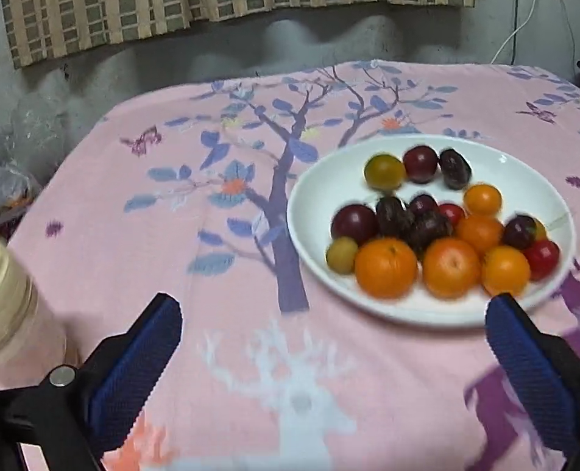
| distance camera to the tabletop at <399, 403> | 8 in |
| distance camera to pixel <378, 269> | 10 in |
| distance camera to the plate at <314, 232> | 13 in |
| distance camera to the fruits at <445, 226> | 10 in |
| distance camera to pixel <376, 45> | 39 in |
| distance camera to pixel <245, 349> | 10 in |
